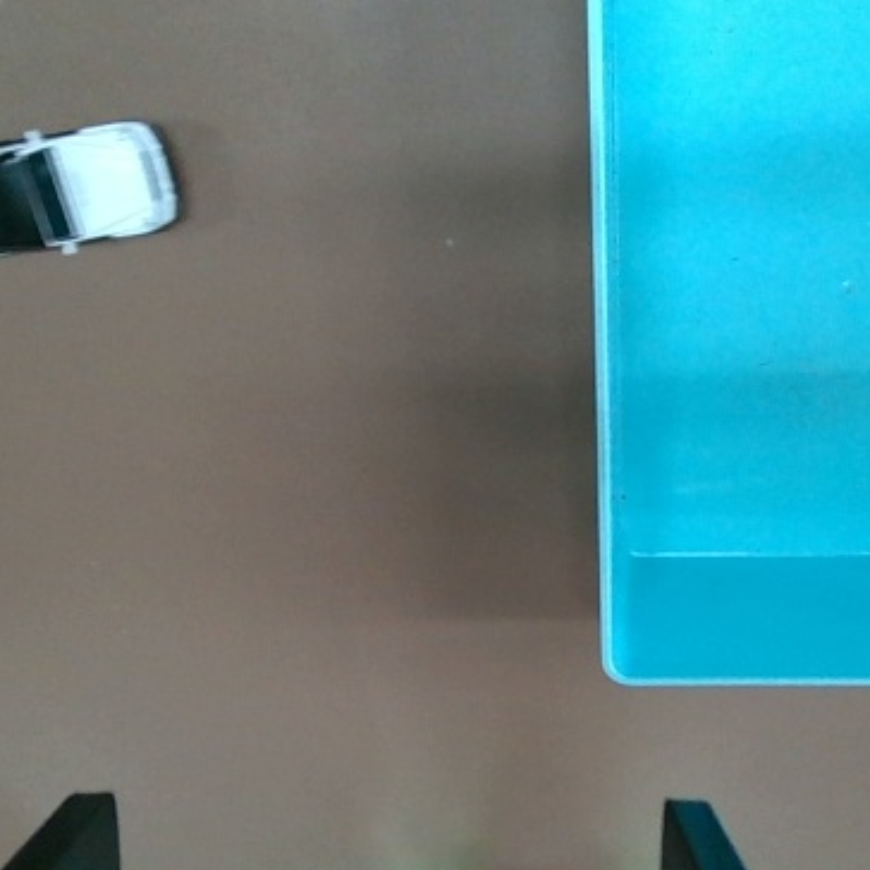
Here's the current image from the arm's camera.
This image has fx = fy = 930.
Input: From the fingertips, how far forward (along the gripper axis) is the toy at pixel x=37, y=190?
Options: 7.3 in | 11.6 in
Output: 11.6 in
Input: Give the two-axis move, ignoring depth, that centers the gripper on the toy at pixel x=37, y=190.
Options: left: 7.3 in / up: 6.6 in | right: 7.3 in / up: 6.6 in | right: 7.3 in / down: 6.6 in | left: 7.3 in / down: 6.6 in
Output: left: 7.3 in / up: 6.6 in
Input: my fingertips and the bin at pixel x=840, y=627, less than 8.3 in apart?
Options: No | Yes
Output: No
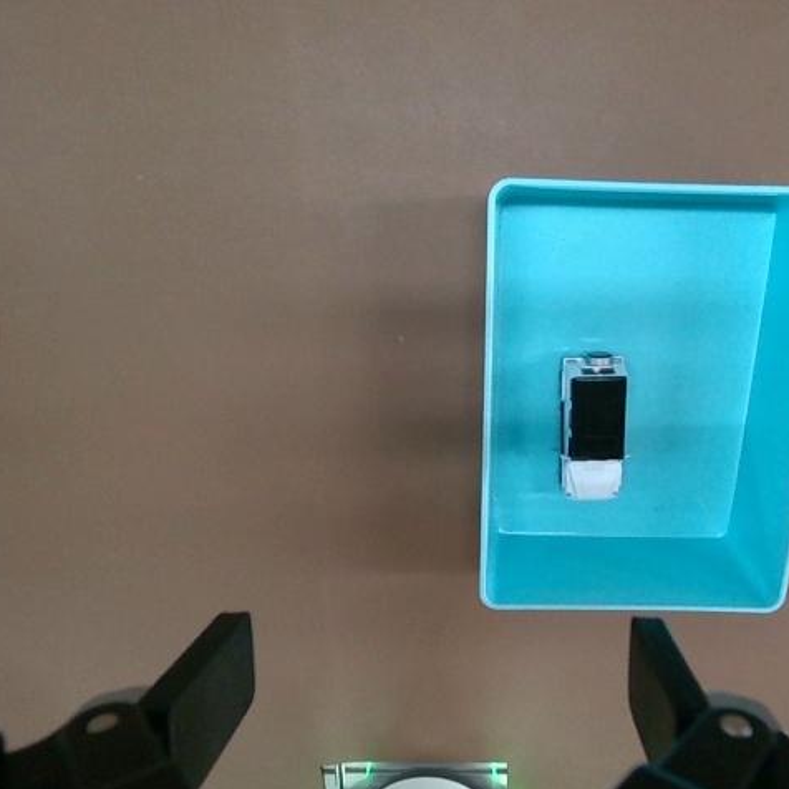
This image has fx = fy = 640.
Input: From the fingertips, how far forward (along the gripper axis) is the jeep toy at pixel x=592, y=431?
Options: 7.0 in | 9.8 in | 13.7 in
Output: 13.7 in
